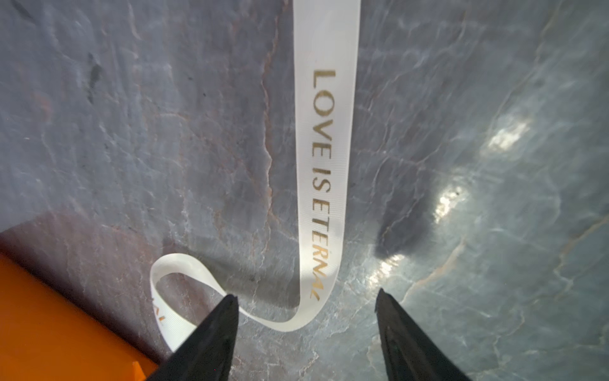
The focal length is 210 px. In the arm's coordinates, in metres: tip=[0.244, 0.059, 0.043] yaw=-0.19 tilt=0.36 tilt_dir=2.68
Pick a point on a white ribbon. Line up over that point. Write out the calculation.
White ribbon: at (326, 20)
Spot straight below the gripper: (323, 260)
Offset right in the image ≈ -0.001 m
Offset up in the image ≈ 0.106 m
Image right, in the arm's axes = (cos(yaw), sin(yaw)) = (cos(-0.19), sin(-0.19)) = (0.982, -0.189)
Image up, in the arm's axes = (-sin(yaw), cos(yaw)) = (0.189, 0.982)
Move = offset right · image right + offset up · image up = -0.001 · (0.982, -0.189) + 0.106 · (0.189, 0.982) = (0.019, 0.104) m
Target = tip + move = (0.244, 0.059) + (0.019, 0.104) = (0.263, 0.163) m
Length of the move = √(0.019² + 0.104²) = 0.106 m
Lined up before the move (within 0.02 m)? 0.106 ≥ 0.02, so no
